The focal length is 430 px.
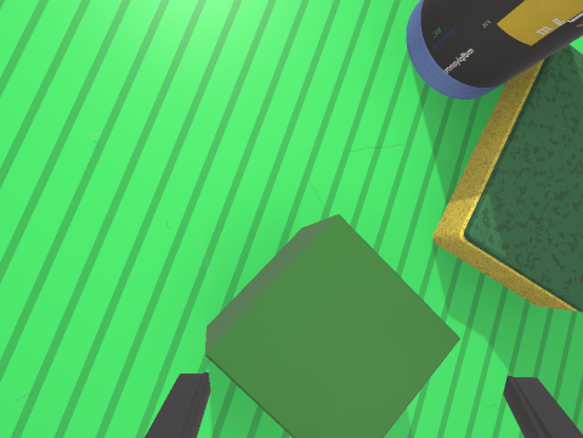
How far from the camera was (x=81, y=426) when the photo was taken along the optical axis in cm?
16.3

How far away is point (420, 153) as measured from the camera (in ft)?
0.66

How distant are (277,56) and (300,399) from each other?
0.14 metres

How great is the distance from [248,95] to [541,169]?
0.420 feet

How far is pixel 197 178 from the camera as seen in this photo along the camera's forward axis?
18.0cm

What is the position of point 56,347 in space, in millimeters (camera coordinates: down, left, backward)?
(48, 87, -164)

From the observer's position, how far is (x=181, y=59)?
18.4cm

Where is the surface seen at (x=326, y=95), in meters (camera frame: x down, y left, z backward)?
(-0.056, -0.016, -0.194)

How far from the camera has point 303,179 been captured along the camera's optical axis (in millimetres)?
188

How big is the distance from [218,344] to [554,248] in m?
0.14

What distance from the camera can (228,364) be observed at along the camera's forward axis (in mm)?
121

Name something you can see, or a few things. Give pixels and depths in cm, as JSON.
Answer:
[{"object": "sponge", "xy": [553, 183], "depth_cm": 17.5}, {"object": "block", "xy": [329, 337], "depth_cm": 12.7}]

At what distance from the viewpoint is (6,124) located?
0.17 m

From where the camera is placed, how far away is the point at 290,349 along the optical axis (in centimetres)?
12.4

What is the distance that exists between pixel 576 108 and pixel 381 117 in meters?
0.08

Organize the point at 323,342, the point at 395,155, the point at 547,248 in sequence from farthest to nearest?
1. the point at 395,155
2. the point at 547,248
3. the point at 323,342

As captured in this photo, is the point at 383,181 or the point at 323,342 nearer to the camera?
the point at 323,342

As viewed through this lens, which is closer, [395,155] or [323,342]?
[323,342]
